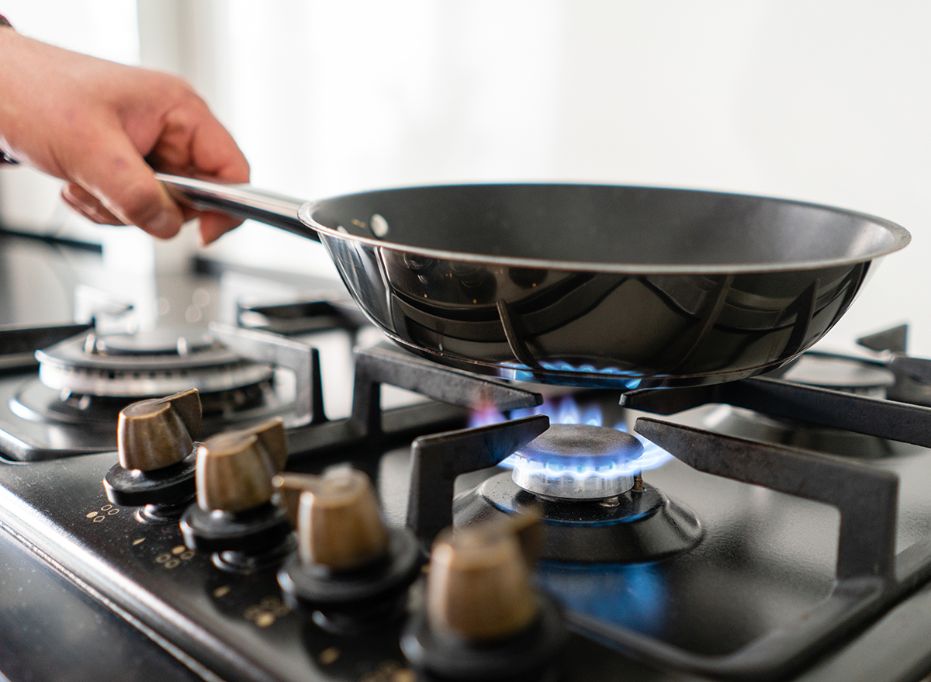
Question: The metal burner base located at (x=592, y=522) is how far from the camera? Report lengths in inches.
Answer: 17.7 in

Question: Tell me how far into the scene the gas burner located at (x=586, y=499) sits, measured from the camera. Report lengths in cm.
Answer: 46.1 cm

